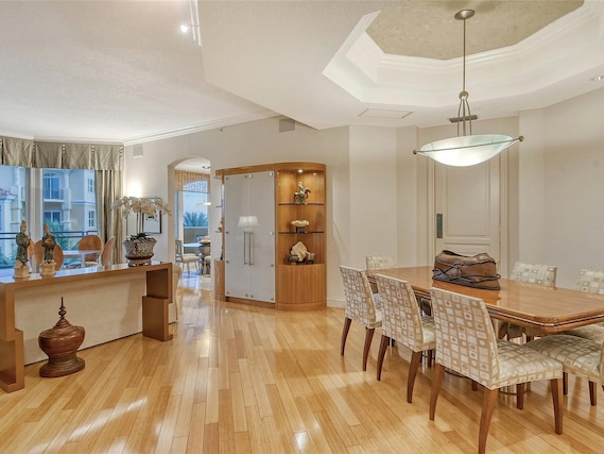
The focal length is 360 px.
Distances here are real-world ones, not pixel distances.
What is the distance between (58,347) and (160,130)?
4923 mm

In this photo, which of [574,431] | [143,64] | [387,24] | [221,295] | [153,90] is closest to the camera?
[574,431]

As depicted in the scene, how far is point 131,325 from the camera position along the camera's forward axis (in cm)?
394

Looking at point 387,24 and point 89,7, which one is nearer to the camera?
point 89,7

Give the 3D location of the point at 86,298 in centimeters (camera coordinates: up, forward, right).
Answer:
(-70, 352, -212)

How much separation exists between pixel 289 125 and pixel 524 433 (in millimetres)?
4629

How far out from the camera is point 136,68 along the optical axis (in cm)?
402

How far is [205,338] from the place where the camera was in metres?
3.88

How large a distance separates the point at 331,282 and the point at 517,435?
3.32 metres

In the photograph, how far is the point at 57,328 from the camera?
9.75 ft

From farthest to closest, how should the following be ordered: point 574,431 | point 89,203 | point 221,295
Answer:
point 89,203
point 221,295
point 574,431

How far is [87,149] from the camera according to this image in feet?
24.2

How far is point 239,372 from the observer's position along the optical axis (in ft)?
9.89

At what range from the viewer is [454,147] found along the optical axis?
304 centimetres

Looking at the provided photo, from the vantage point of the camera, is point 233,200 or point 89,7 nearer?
point 89,7

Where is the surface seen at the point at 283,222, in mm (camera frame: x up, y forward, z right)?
(62, 5258, -265)

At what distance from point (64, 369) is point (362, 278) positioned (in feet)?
8.45

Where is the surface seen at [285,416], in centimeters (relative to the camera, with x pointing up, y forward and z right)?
(-123, 236, -11)

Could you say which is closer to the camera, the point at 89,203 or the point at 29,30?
the point at 29,30

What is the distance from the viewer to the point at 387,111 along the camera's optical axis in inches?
180

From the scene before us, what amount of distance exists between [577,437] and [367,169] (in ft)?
12.4

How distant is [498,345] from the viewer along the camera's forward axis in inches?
93.2

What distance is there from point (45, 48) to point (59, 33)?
0.44m
